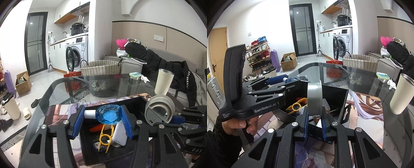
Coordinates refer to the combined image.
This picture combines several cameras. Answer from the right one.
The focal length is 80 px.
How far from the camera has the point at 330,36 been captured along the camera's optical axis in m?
1.694

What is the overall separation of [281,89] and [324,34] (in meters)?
2.500

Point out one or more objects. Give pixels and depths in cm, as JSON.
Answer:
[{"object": "grey tape roll", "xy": [315, 99], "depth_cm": 9.0}, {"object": "printed mat", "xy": [366, 110], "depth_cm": 20.9}]

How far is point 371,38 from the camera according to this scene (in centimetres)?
80.9

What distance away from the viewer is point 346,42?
102.9cm

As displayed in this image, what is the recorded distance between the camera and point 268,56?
62.49 inches

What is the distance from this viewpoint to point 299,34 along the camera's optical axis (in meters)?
2.190

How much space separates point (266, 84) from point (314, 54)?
283.2cm

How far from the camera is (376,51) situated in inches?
37.50

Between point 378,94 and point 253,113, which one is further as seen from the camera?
point 378,94

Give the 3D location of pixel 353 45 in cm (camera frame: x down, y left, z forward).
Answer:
(-68.3, -59.1, 97.1)

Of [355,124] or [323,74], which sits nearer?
[355,124]

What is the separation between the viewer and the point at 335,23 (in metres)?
1.819

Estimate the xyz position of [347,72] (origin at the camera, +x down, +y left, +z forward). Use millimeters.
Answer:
(-102, -197, 439)

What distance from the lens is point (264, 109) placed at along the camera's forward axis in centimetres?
9.1

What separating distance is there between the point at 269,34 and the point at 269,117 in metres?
2.174

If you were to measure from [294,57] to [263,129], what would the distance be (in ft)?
6.332

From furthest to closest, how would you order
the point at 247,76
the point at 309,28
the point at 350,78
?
1. the point at 309,28
2. the point at 247,76
3. the point at 350,78
